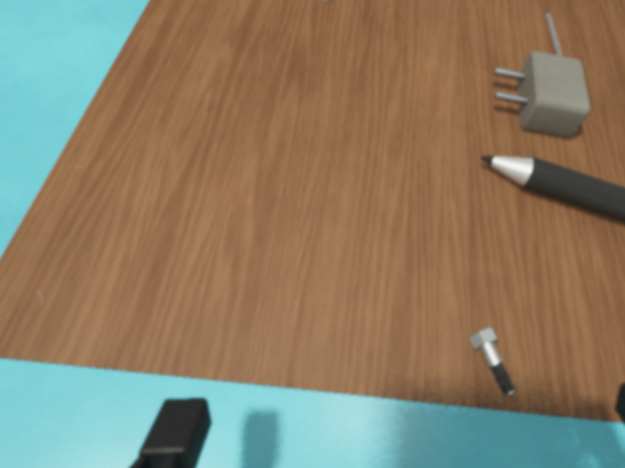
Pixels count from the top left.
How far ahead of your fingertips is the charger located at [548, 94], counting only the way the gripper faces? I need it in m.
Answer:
The charger located at [548, 94] is 0.149 m ahead.
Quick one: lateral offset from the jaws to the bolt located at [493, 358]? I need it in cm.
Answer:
It comes to 3.5 cm to the right.
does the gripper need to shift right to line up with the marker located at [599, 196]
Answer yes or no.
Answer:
Yes
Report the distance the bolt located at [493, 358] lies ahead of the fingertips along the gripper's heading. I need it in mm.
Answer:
Close to 49 mm.
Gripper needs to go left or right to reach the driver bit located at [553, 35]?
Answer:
Right.
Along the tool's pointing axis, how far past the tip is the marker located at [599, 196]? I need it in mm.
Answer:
Around 110 mm forward.
